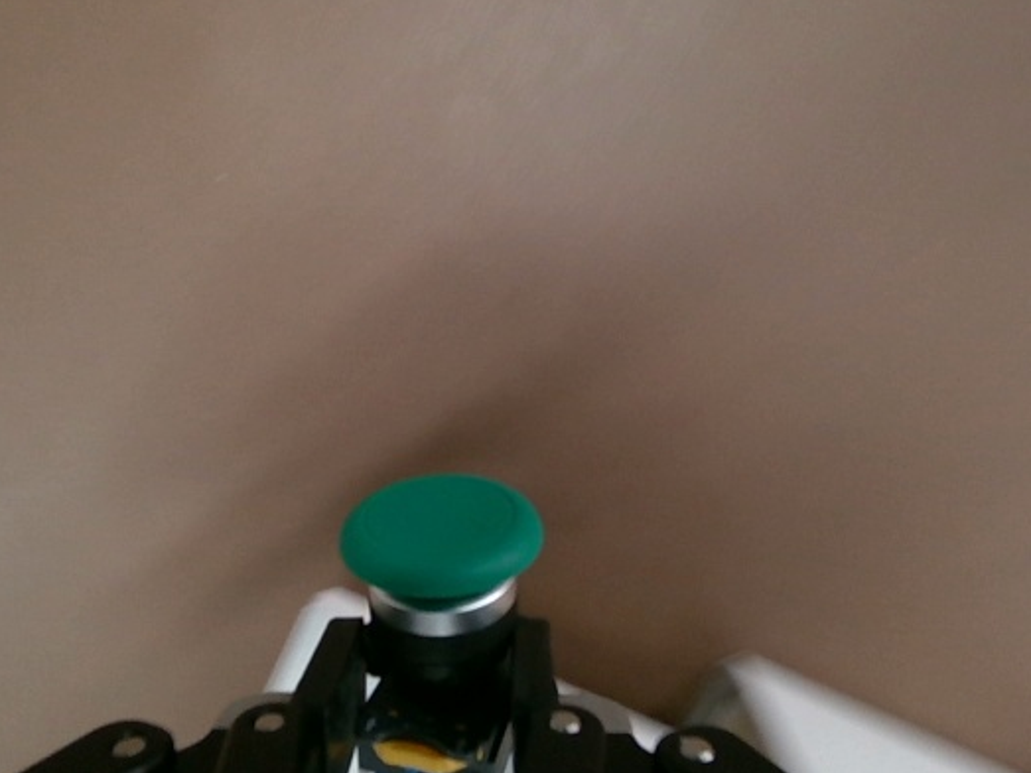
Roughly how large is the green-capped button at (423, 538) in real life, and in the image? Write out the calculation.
True size ≈ 3.8 cm
Endpoints: (342, 538), (541, 538)
Size in the image = 541 - 342 = 199 px
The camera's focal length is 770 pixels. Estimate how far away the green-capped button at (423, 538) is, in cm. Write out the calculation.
Depth = focal length × true size / size in the image = 770 × 3.8 / 199 = 14.7 cm
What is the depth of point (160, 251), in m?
0.343
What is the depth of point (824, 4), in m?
0.310
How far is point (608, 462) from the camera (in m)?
0.362
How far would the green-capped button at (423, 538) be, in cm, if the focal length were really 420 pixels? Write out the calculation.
Depth = focal length × true size / size in the image = 420 × 3.8 / 199 = 8.0 cm
